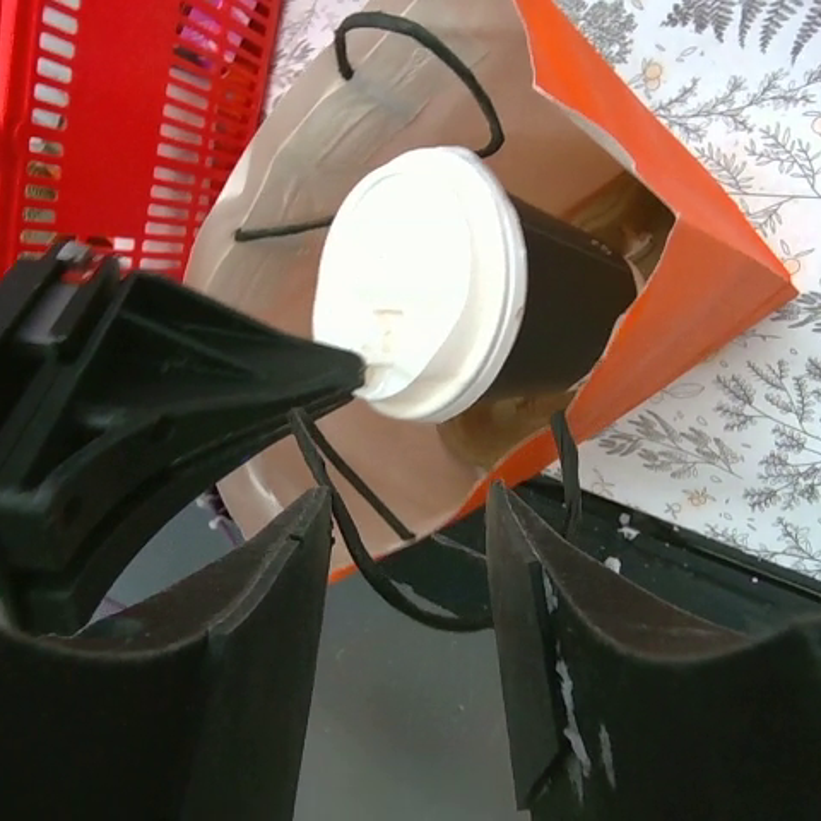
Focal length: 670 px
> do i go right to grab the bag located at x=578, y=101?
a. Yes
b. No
a
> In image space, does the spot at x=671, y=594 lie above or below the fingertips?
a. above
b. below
b
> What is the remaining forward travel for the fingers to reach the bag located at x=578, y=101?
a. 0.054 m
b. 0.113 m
b
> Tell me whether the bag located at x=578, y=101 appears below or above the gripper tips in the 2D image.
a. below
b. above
b
